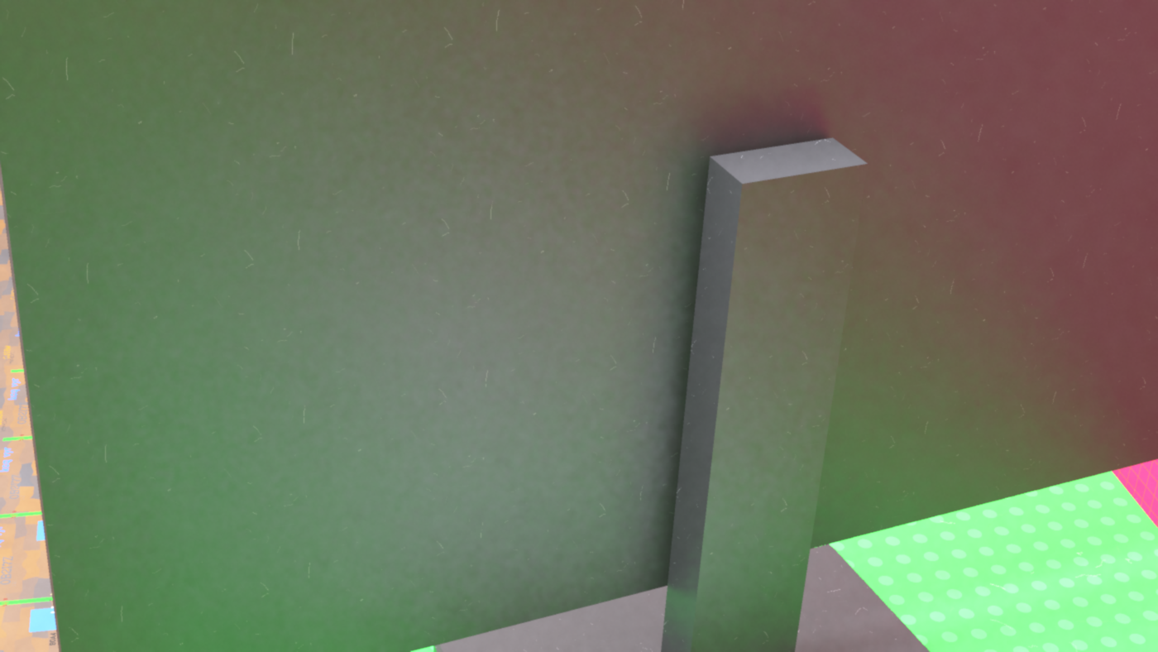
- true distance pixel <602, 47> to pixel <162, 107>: 0.157 metres
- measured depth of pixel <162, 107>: 0.566 metres
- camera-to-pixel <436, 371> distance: 0.664 metres
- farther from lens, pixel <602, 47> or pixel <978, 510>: pixel <978, 510>
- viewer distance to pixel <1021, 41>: 0.709 metres
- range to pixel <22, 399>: 2.370 metres
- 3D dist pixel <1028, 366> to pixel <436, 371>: 0.297 metres
